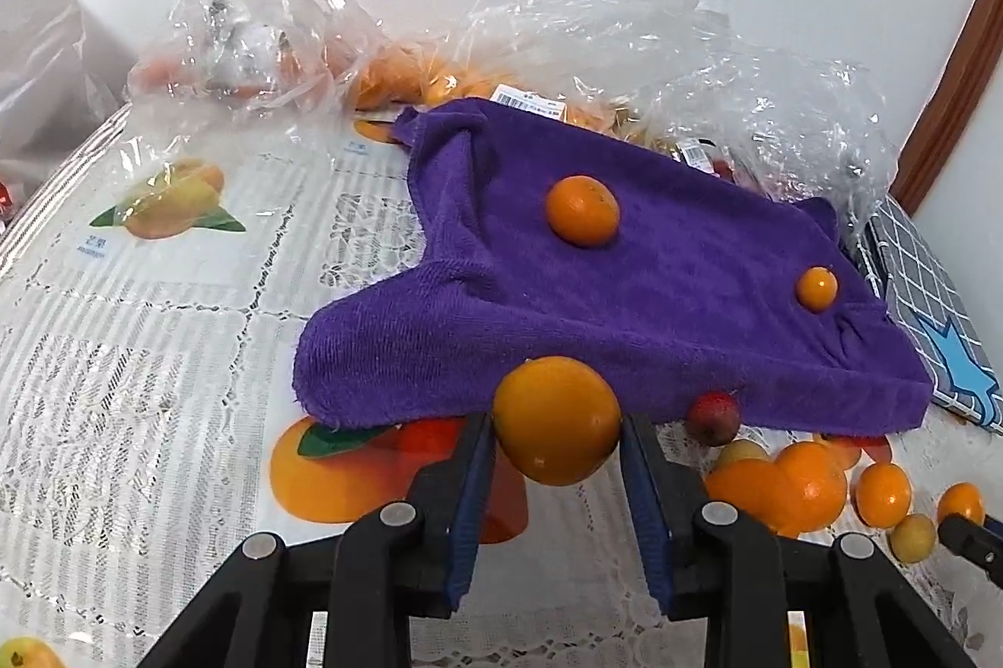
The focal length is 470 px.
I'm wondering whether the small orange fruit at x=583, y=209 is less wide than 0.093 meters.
Yes
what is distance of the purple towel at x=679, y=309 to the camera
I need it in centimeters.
25.4 centimeters
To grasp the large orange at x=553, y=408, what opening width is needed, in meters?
0.030 meters
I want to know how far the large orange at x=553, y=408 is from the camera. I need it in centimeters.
10.9 centimeters
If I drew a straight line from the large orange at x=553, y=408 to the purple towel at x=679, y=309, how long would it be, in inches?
6.4 inches
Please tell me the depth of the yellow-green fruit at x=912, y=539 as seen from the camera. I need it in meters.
0.164 meters
